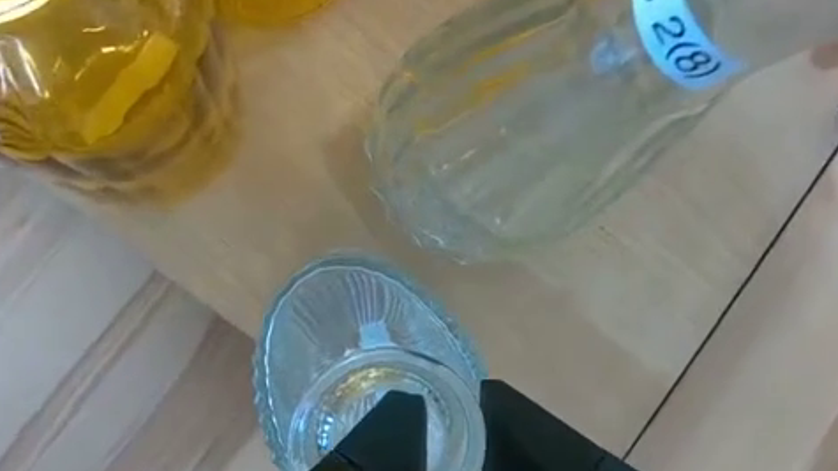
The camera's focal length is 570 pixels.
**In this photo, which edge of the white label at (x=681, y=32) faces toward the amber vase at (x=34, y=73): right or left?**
left

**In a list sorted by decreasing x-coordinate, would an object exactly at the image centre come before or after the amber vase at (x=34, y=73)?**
before

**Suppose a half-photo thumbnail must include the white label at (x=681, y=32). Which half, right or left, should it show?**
right

